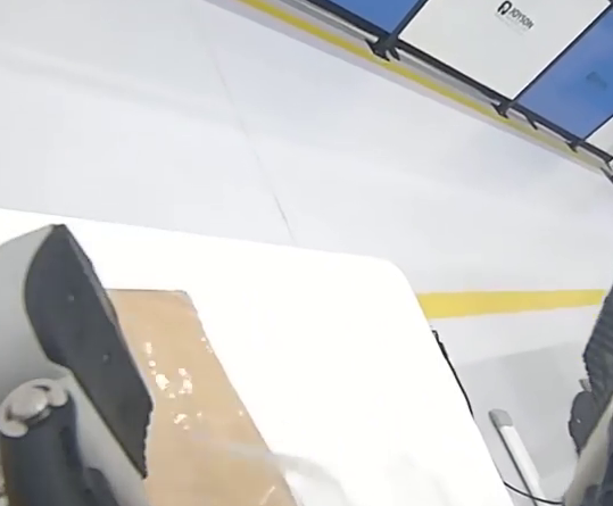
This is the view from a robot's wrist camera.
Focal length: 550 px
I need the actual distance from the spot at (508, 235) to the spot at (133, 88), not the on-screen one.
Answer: 196 centimetres
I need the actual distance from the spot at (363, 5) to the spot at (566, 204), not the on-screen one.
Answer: 208 centimetres
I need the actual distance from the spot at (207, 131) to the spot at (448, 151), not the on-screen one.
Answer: 163 centimetres
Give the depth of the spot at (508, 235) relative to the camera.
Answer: 274 centimetres
